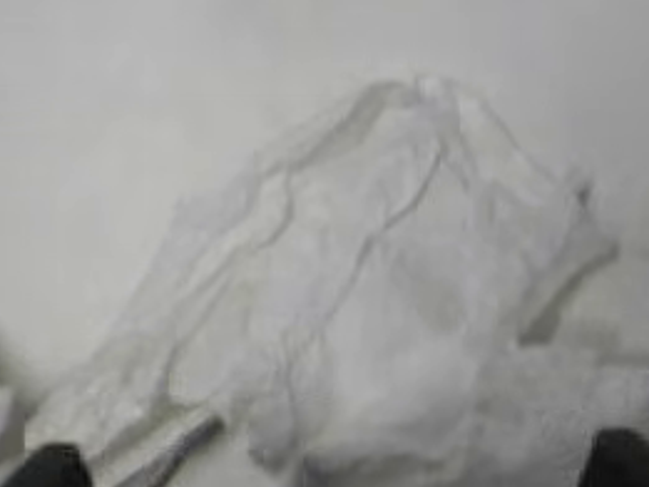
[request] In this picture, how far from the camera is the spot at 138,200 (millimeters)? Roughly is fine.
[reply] 180 mm.
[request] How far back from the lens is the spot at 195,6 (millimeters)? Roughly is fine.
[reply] 180 mm.
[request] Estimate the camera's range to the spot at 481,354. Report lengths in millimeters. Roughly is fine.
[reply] 156 mm.
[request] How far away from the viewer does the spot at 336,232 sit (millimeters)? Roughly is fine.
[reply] 159 mm.
